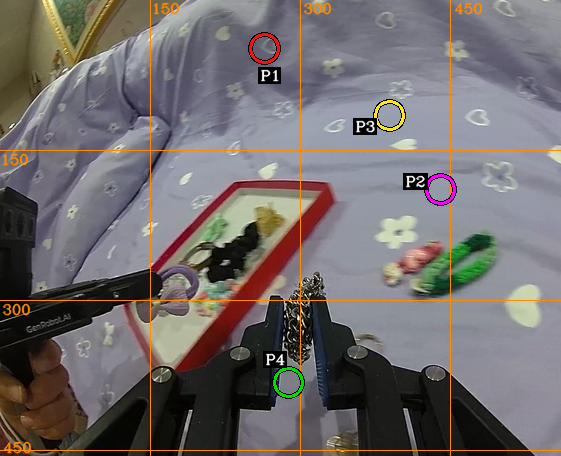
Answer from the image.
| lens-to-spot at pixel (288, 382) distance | 0.177 m |
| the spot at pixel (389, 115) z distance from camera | 0.370 m |
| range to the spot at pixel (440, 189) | 0.245 m |
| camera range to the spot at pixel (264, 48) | 0.461 m |
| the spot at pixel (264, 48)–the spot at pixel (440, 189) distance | 0.459 m |
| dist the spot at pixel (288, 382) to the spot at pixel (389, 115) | 0.402 m |
